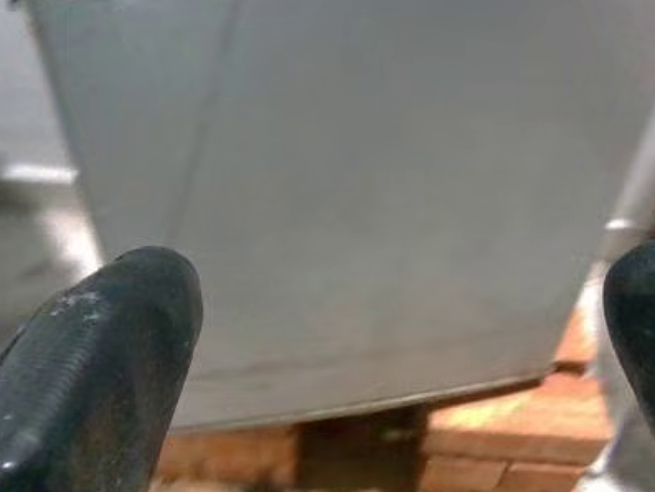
Estimate the real-world distance between point 111,331 and point 581,428. Reply in plain English. Between point 111,331 and point 581,428, the distance is 77.1 cm.
What is the true 3D distance from point 117,276 to point 226,449? Reply in plain English. Going straight from point 117,276 to point 226,449 covers 78.8 cm.
Find how much deeper point 538,383 is than point 111,331 in this image. Reply in plain English. The depth of point 538,383 minus the depth of point 111,331 comes out to 71.5 cm.
Which is nearer in depth, point 117,276 or point 342,477? Reply in plain English. Between point 342,477 and point 117,276, the nearer to the camera turns out to be point 117,276.
Let me know whether point 581,451 is farther from the camera than 100 cm. no
